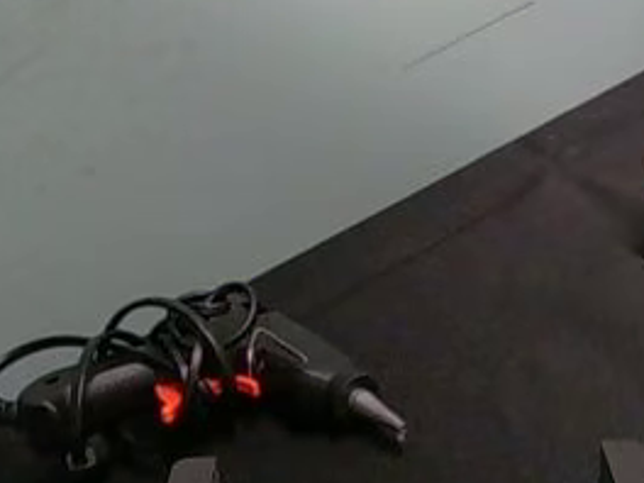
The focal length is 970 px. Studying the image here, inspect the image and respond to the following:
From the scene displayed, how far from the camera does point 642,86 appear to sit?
0.472 m

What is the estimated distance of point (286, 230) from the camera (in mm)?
781

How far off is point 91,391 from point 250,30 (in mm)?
391

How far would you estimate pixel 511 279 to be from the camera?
0.393 meters

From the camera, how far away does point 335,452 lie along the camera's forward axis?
352mm

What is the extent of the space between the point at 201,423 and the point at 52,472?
72 mm

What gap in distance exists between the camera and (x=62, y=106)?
2.265ft

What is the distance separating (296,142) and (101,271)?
0.179 meters

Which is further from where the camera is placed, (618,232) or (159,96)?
(159,96)

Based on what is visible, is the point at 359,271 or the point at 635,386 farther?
the point at 359,271

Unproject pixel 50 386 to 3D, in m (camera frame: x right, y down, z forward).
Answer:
(-0.101, 0.053, 0.374)

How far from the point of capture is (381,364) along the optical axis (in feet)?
1.257

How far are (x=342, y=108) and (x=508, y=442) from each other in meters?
0.457

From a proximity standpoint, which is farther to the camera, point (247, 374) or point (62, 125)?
point (62, 125)

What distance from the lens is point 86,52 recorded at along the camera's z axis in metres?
0.678

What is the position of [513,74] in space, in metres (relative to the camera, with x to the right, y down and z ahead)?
(0.157, -0.137, 0.774)

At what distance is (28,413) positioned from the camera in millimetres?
368
